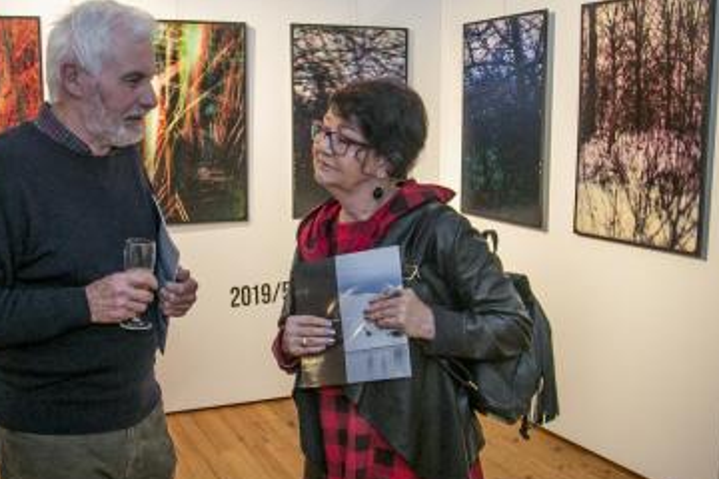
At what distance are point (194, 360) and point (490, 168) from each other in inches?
82.4

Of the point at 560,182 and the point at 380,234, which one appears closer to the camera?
the point at 380,234

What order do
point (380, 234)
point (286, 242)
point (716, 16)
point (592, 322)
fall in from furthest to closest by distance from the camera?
point (286, 242) > point (592, 322) > point (716, 16) > point (380, 234)

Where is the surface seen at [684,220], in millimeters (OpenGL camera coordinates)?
(1406, 79, -3779)

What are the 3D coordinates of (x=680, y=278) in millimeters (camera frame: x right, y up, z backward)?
(1416, -177, -3839)

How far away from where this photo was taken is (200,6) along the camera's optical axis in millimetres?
4766

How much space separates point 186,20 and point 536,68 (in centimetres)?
195

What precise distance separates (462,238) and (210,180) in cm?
315

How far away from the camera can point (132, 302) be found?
1.77m

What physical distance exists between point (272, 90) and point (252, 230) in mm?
846

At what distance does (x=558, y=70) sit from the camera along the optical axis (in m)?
4.50

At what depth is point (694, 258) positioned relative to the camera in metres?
3.77

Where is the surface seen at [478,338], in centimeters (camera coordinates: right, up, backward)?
(26, -22, -187)

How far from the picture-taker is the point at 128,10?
191 centimetres

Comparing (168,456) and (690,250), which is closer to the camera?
(168,456)

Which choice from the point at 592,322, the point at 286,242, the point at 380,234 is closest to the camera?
the point at 380,234

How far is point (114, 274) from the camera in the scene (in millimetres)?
1789

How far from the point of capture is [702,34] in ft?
12.0

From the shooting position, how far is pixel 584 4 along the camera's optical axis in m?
4.28

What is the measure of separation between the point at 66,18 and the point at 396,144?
2.65 feet

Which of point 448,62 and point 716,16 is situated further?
point 448,62

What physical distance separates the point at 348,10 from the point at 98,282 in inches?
147

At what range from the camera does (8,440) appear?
6.20 feet
